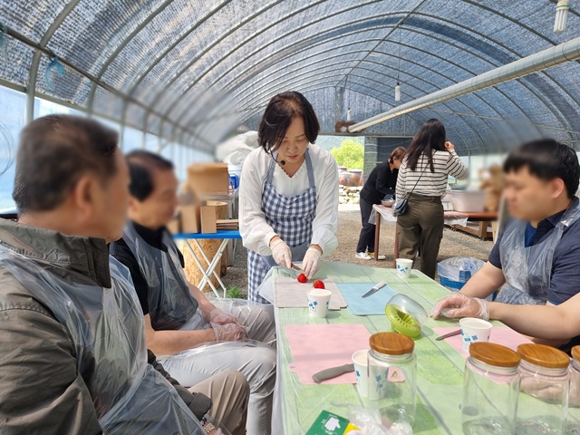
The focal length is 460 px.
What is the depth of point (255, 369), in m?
1.435
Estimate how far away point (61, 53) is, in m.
0.517
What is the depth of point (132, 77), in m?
0.536
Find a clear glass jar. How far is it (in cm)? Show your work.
Location: (392, 377)
Edges: (388, 333), (396, 421)
Span in pixels = √((396 - 388)² + (421 - 333)²) = 88 px
Actual span ≈ 16.7 cm
Depth = focal length × actual span / span in pixels = 460 × 16.7 / 88 = 87.3 cm
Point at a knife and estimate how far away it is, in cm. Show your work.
Location: (332, 372)
Edges: (312, 378), (353, 366)
Span in pixels = √((353 - 312)² + (378 - 366)²) = 43 px
Actual span ≈ 9.1 cm
Depth = focal length × actual span / span in pixels = 460 × 9.1 / 43 = 97.3 cm
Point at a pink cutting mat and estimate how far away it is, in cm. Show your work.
Location: (495, 337)
Edges: (435, 333), (531, 342)
Span in pixels = √((531 - 435)² + (342 - 333)²) = 96 px
Actual span ≈ 24.3 cm
Depth = focal length × actual span / span in pixels = 460 × 24.3 / 96 = 116.4 cm
